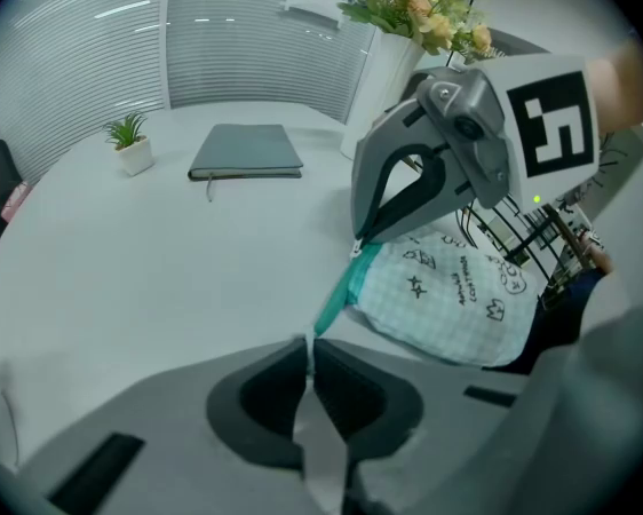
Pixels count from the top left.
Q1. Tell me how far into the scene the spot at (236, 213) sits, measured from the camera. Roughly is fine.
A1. 6 inches

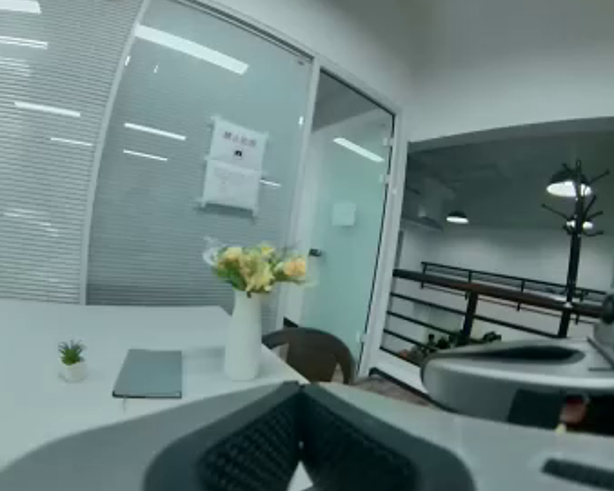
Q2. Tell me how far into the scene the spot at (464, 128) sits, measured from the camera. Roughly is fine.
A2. 79 inches

